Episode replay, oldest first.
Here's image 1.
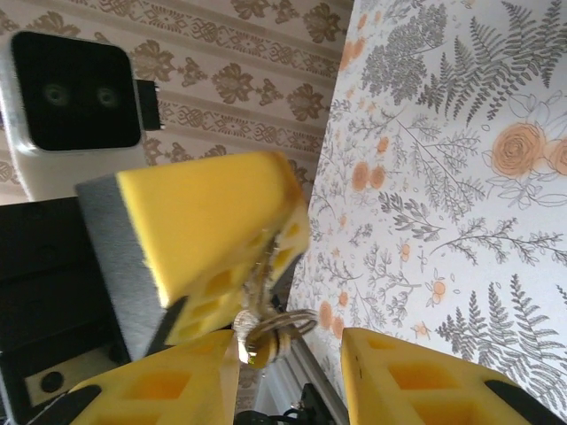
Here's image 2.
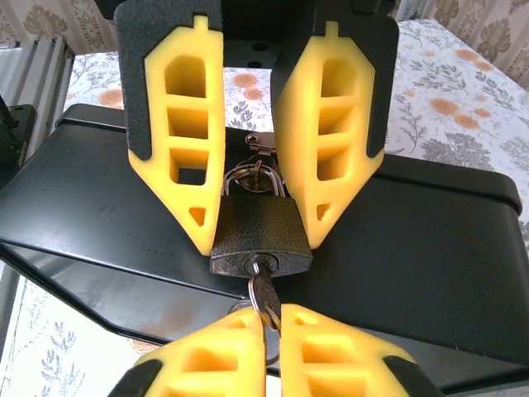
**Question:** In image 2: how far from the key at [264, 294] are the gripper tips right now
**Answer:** It measures 0.9 cm.

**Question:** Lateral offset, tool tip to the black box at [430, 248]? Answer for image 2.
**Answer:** Probably 6.5 cm to the right.

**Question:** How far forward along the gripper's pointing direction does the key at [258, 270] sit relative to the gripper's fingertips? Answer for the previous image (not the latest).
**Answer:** 0.9 cm forward.

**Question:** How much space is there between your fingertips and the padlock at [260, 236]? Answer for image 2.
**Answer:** 2.5 cm away.

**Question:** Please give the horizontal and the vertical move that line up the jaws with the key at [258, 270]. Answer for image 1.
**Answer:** Needs 0.9 cm to the left and 1.7 cm up to point at the key at [258, 270].

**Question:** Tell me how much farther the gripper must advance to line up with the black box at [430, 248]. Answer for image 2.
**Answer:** 3.9 cm ahead.

